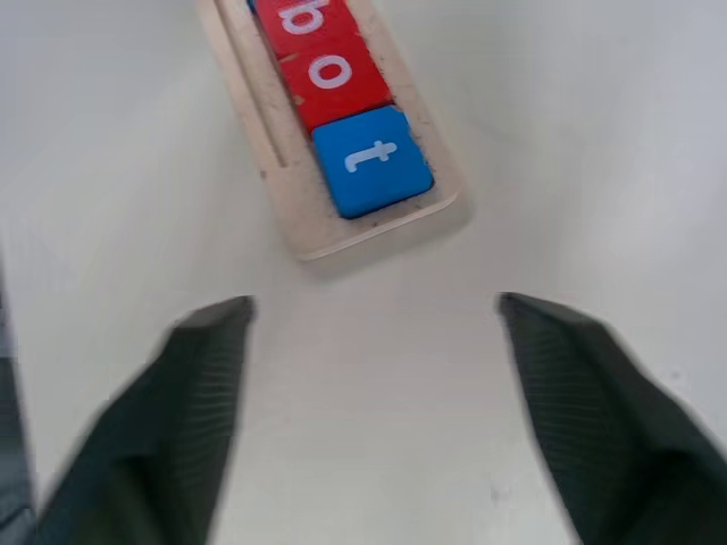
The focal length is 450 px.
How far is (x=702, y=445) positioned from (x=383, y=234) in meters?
0.101

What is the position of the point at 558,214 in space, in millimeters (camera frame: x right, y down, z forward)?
(65, -19, 144)

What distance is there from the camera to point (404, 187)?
0.144 metres

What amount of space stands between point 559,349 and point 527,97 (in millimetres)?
113

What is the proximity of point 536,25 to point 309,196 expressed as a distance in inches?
4.28

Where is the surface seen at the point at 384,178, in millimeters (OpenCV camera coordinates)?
(9, -30, 144)

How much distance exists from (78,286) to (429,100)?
13.9cm

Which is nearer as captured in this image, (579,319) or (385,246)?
(579,319)

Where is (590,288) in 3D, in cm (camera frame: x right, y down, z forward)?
(7.1, 0.5, 13.6)

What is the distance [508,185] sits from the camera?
147 millimetres

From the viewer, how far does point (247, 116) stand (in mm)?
162

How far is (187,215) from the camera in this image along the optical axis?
0.158 metres

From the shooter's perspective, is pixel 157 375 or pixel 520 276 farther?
pixel 520 276

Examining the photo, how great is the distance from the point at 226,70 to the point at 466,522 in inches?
6.68

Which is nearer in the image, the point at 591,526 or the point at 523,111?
the point at 591,526

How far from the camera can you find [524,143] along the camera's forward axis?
0.497 ft

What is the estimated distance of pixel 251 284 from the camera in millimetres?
147

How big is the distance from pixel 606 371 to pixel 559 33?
148 millimetres

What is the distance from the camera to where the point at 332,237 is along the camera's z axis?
14.5cm

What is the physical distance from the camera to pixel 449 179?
147 millimetres

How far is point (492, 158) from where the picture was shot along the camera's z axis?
150mm
